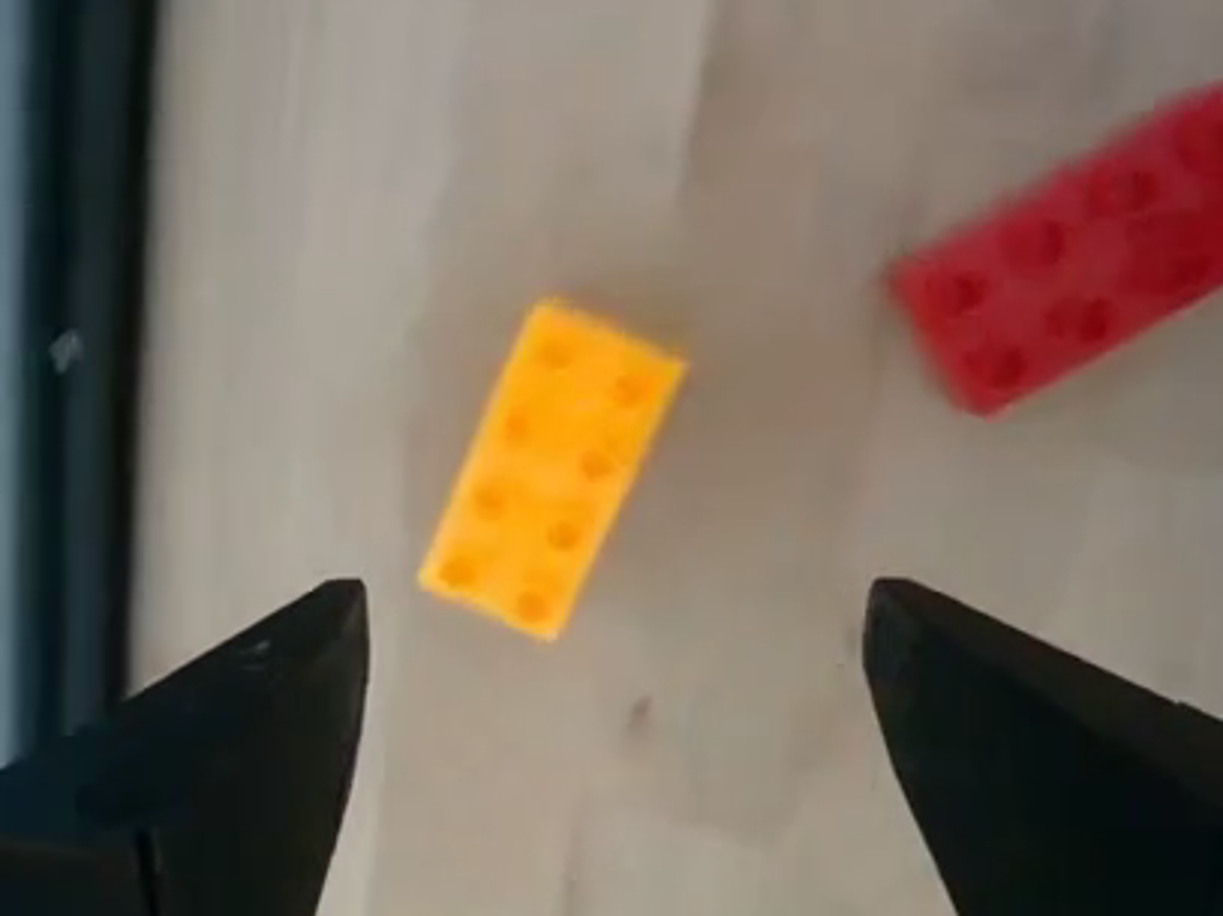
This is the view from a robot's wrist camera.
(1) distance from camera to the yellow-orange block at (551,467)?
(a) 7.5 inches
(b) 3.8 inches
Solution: a
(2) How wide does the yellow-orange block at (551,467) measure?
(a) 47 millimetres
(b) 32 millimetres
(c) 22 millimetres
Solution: b
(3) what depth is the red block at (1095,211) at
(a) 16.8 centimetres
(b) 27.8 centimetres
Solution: a
